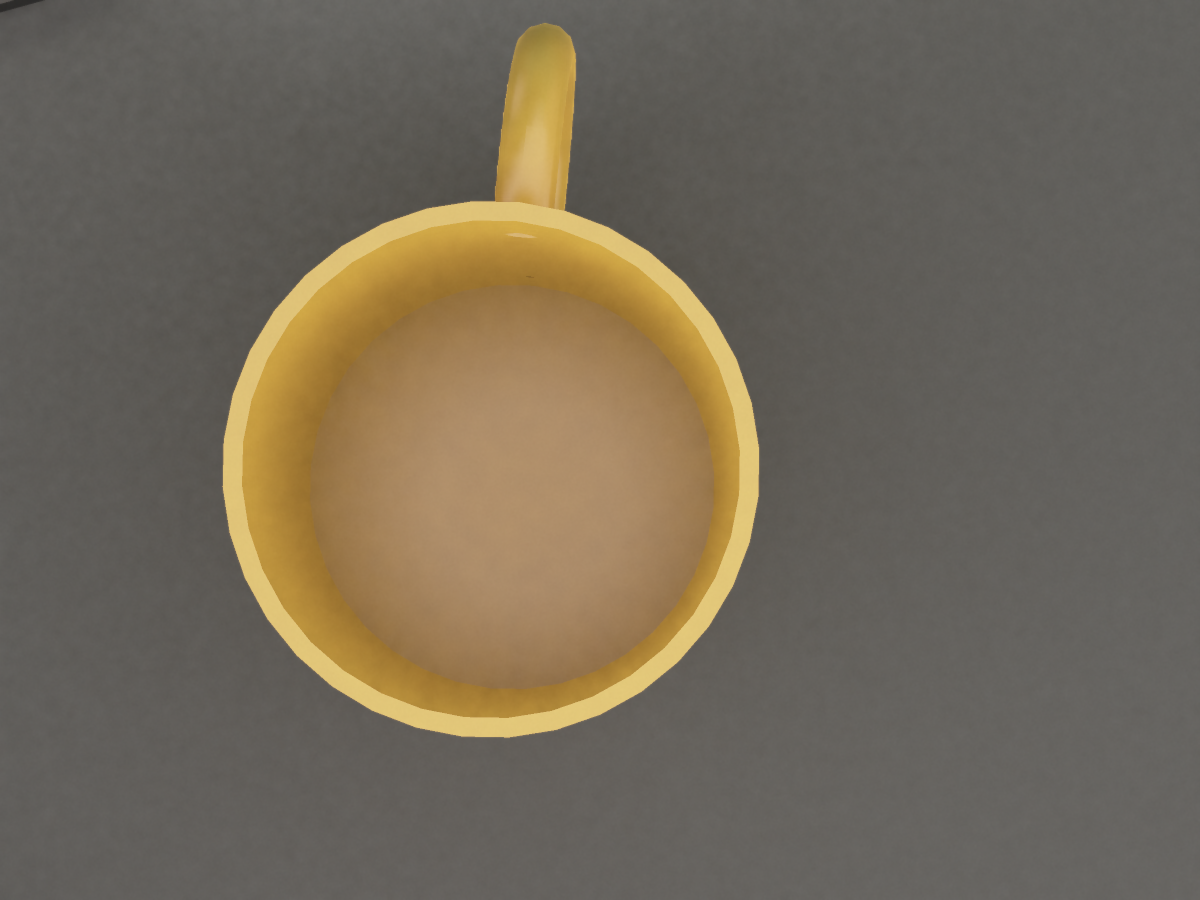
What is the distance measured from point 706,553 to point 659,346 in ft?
0.143

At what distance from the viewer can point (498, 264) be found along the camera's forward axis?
1.524 ft

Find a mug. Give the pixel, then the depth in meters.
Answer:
(493,451), 0.498 meters

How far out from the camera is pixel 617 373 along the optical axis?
49.8 cm

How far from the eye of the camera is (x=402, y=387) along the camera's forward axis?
1.635 feet

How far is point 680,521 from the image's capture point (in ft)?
1.631

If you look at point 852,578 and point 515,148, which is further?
point 852,578

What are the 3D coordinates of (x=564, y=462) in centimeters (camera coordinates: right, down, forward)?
(-0.7, 0.2, 49.8)

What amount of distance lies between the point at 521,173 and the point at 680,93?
0.095 m

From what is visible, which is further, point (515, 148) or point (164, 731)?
point (164, 731)

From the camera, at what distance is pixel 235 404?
0.404 m

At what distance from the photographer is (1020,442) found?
1.646 feet

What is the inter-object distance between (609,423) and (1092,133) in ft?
0.359

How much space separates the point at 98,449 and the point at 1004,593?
0.580 feet

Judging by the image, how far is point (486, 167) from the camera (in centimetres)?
50.4

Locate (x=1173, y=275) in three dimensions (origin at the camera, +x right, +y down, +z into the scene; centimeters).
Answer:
(11.1, -3.4, 50.3)

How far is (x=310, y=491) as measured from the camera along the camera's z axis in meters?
0.497
